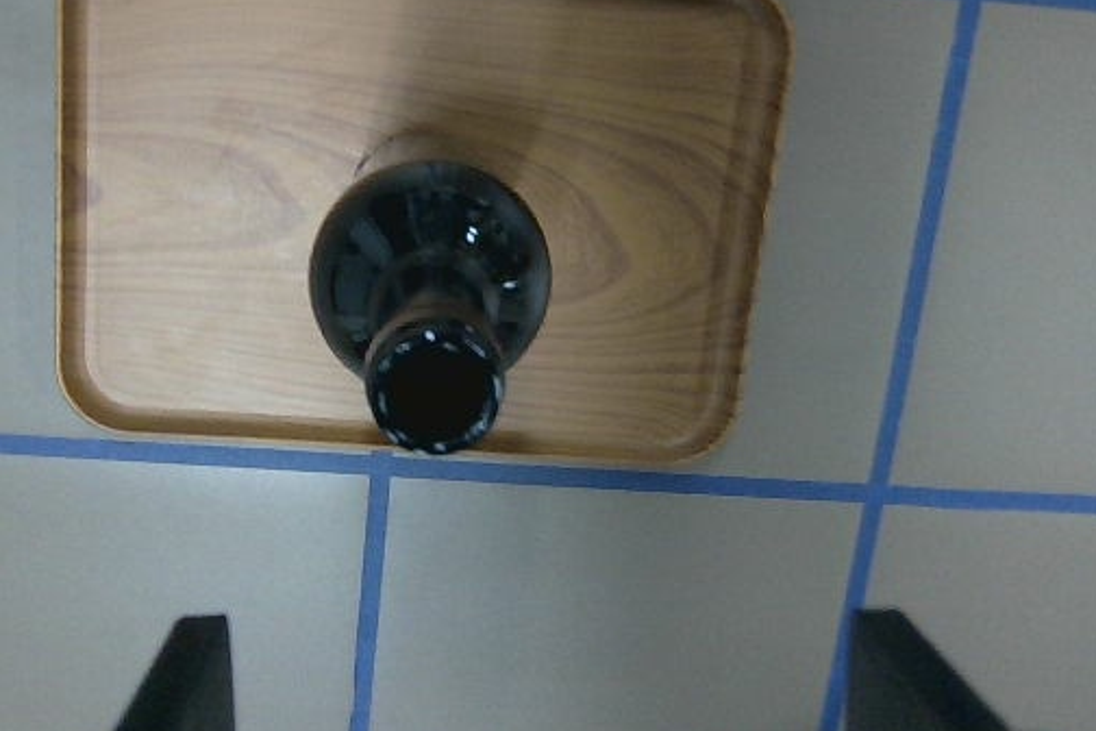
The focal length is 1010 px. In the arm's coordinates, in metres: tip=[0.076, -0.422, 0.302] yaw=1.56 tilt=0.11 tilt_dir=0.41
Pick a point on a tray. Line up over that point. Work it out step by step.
Tray: pixel (238, 64)
Going straight down, the gripper lands at: (489, 441)
Offset right in the image ≈ -0.089 m
Offset up in the image ≈ 0.089 m
Image right, in the arm's axes = (cos(yaw), sin(yaw)) = (cos(1.56), sin(1.56)) = (0.011, 1.000)
Image up, in the arm's axes = (-sin(yaw), cos(yaw)) = (-1.000, 0.011)
Move = offset right · image right + offset up · image up = -0.089 · (0.011, 1.000) + 0.089 · (-1.000, 0.011) = (-0.090, -0.088) m
Goal = tip + move = (0.076, -0.422) + (-0.090, -0.088) = (-0.014, -0.510) m
Length of the move = √((-0.090)² + (-0.088)²) = 0.126 m
Lined up before the move (within 0.02 m)? 0.126 ≥ 0.02, so no
